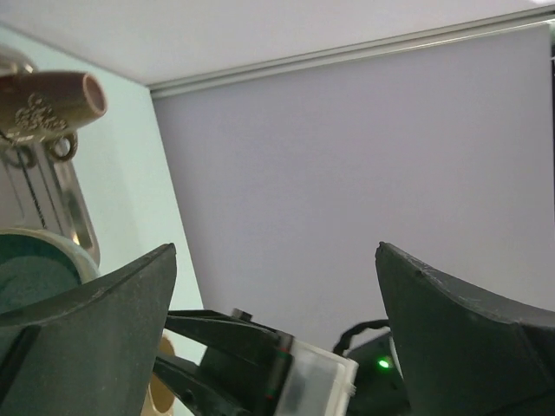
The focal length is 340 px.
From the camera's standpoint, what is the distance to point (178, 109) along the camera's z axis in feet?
2.674

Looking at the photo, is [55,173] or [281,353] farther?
[55,173]

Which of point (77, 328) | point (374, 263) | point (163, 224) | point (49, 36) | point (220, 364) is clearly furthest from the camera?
point (374, 263)

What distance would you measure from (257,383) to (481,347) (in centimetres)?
17.3

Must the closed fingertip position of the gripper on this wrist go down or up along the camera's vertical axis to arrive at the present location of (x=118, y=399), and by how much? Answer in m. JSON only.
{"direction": "down", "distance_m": 0.037}

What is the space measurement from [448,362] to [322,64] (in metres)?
0.785

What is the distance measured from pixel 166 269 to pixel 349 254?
0.783 metres

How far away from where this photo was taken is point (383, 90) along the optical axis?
0.798 metres

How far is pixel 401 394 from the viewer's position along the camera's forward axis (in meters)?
0.219

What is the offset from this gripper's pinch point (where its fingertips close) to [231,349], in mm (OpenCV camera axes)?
(-29, 79, 76)

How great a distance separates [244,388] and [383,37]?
2.508 ft

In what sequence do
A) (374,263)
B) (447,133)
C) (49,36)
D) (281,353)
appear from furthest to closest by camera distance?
(374,263), (447,133), (49,36), (281,353)

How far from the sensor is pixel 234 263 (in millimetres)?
887

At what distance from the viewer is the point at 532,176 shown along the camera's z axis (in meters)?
0.827

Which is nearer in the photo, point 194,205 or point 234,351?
point 234,351

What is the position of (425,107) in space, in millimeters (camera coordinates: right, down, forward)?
(351, -231, 803)

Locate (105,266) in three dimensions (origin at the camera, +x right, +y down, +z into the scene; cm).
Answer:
(-23.3, 8.3, 45.4)

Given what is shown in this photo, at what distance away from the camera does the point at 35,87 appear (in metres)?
0.315

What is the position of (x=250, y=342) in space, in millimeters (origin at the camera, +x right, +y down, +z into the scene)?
(-18, 90, 221)

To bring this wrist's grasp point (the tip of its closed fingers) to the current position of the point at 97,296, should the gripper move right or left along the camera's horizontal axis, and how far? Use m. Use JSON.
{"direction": "left", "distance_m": 0.045}

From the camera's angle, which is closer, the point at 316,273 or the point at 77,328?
the point at 77,328

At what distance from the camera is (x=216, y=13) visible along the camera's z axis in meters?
0.452

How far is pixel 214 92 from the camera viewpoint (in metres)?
0.807

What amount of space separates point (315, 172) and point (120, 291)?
0.763 meters

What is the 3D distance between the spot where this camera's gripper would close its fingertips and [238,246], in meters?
0.741

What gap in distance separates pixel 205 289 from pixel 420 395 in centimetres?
85.1

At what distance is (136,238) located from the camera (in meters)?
0.558
